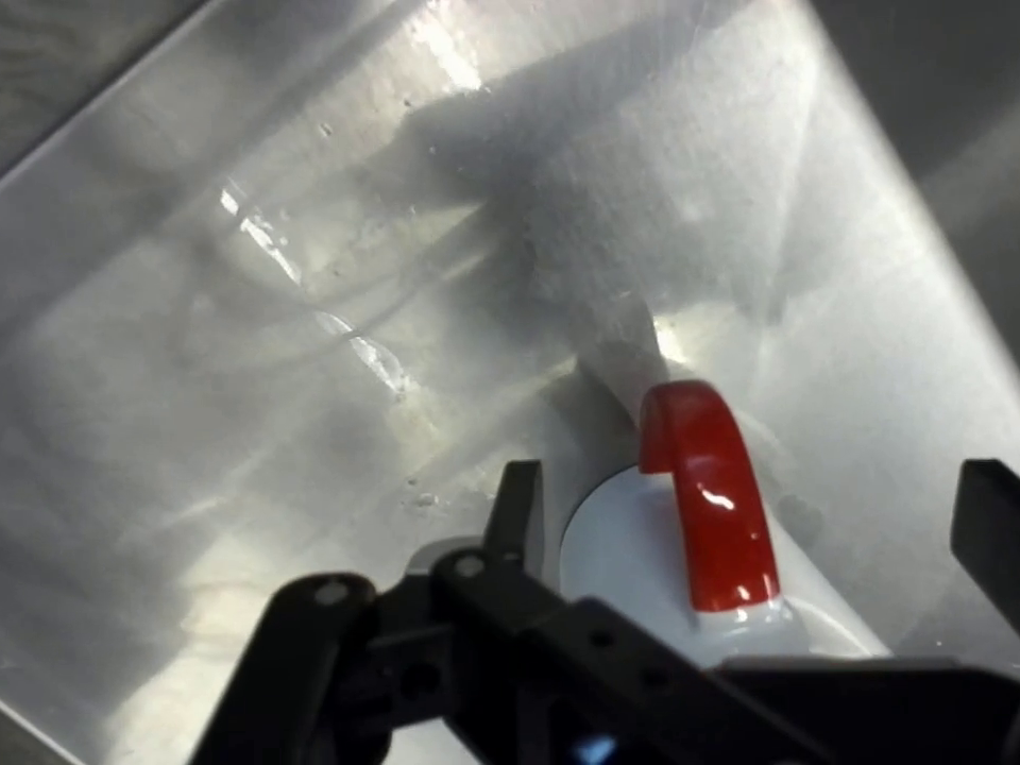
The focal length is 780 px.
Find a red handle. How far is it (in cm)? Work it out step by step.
Pixel: (690, 431)
Edges: (667, 383), (741, 605)
Size in pixels = sqrt((741 - 667)^2 + (605 - 383)^2) = 234 px
Actual size: about 5.0 cm
Distance = focal length * actual size / size in pixels = 780 * 5.0 / 234 = 16.7 cm
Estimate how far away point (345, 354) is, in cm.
22.6
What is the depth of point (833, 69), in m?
0.214
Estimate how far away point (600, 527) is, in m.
0.213
